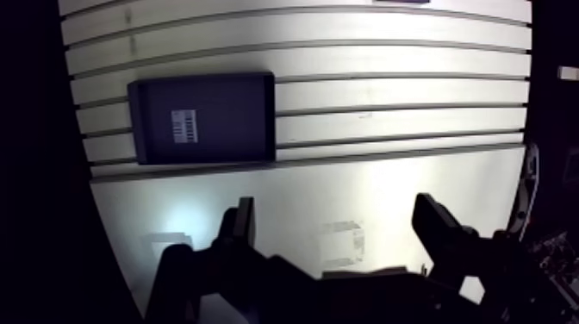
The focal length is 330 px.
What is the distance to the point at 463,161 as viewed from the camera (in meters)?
0.510

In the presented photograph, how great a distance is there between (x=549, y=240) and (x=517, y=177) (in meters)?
1.981

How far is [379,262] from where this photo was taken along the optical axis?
0.585 meters

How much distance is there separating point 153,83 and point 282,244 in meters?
0.337

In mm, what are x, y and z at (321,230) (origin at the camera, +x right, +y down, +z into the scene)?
(76, 110, 551)

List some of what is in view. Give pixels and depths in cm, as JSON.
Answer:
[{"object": "dark tray", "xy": [203, 117], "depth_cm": 47.2}, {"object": "counter", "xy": [414, 85], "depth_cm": 46.9}]

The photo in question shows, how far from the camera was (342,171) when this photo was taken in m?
0.511

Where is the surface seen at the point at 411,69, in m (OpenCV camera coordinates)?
(0.204, -0.146, 0.458)

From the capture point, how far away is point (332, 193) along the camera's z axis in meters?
0.525

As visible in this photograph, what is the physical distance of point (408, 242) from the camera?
0.571 m

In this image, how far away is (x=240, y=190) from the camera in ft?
1.693

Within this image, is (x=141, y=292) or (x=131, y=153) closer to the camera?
(x=131, y=153)

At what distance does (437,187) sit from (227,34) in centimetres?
42.3

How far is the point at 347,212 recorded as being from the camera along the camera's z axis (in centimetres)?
54.0

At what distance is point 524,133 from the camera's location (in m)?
0.508

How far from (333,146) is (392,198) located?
14.0 cm

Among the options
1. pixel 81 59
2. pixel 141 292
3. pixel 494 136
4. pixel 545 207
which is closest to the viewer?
pixel 81 59

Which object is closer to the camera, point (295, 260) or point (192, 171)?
point (192, 171)
